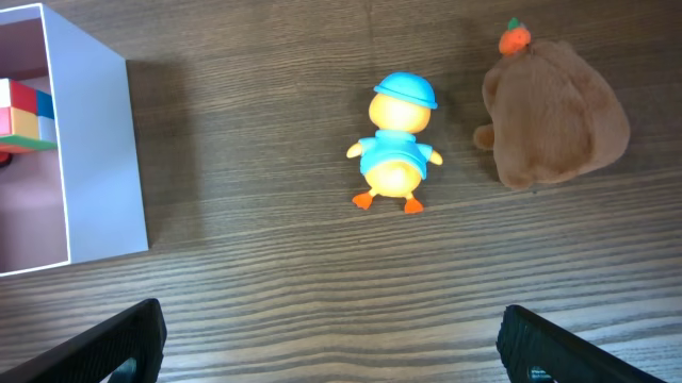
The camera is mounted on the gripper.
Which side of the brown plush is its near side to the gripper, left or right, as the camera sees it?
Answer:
Left
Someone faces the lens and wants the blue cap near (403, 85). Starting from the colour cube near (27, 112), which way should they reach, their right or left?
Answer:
Left
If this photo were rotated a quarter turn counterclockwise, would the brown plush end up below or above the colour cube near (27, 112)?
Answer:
Above
